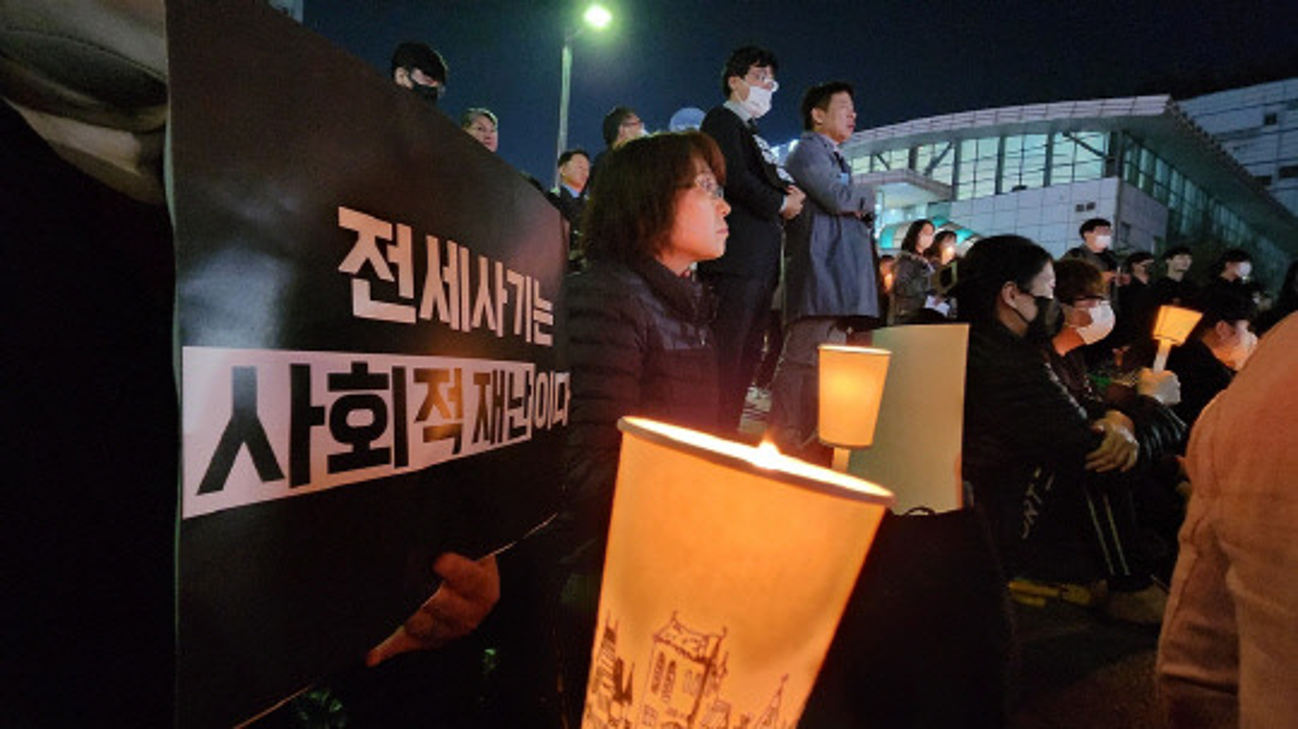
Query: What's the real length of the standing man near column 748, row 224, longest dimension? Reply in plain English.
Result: Looks like 1.45 meters.
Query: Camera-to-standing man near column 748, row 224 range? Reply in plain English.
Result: 3.17 meters or so.
